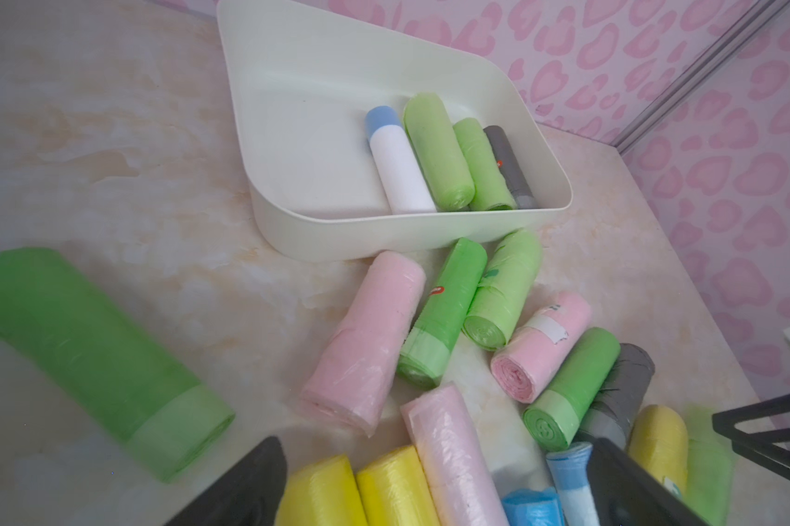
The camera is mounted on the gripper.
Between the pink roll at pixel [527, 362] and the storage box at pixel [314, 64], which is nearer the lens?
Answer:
The pink roll
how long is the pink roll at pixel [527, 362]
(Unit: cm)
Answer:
Roughly 13.3 cm
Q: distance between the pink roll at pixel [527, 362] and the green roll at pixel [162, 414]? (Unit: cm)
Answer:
Roughly 25.8 cm
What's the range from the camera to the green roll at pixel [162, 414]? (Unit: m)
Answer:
Roughly 0.169 m
